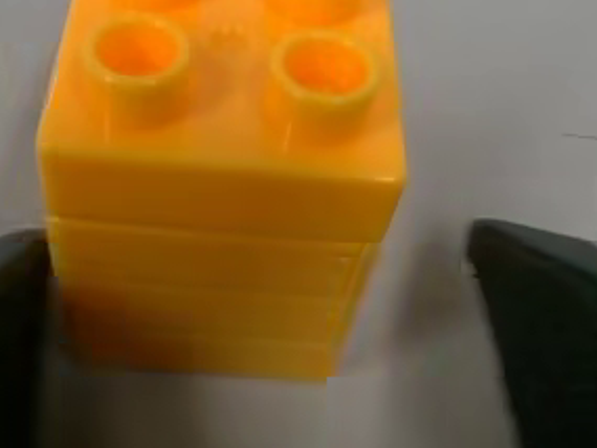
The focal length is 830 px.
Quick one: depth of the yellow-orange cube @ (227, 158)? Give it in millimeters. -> ~73 mm.
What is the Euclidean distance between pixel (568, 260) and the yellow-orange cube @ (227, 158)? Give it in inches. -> ~1.4 in.
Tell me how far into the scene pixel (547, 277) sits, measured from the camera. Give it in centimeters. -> ~8.6 cm.
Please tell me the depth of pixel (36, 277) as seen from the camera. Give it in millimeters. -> ~88 mm.
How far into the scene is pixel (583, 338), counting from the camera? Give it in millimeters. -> ~79 mm.
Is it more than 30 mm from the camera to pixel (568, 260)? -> Yes.
